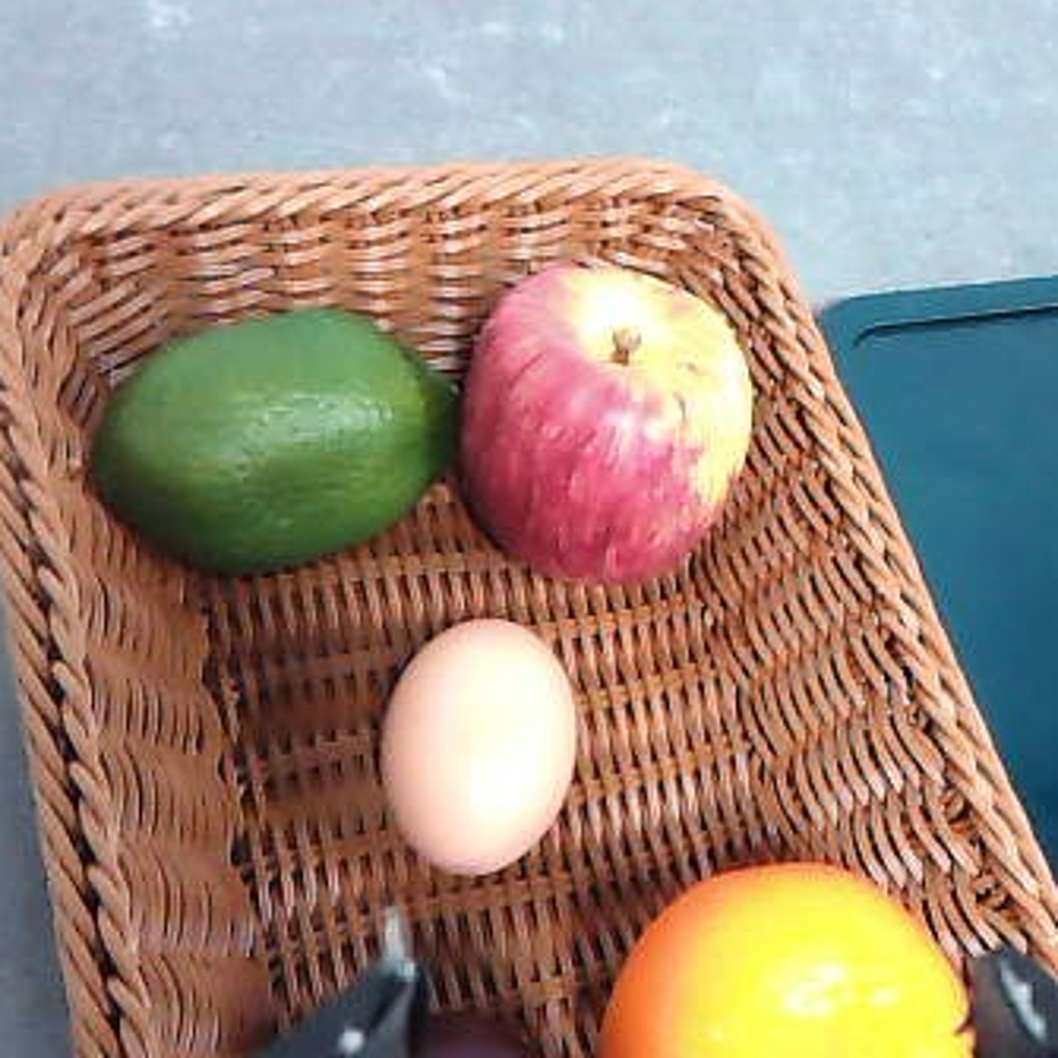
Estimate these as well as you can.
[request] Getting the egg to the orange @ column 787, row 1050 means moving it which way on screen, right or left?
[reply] right
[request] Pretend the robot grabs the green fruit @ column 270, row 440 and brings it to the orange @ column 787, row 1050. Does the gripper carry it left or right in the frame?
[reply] right
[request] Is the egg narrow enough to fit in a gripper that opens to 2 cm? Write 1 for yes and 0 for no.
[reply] 0
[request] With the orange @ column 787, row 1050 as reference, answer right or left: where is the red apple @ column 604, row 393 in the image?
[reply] left
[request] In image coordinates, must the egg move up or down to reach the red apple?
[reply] up
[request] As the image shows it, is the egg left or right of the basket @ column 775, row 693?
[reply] left
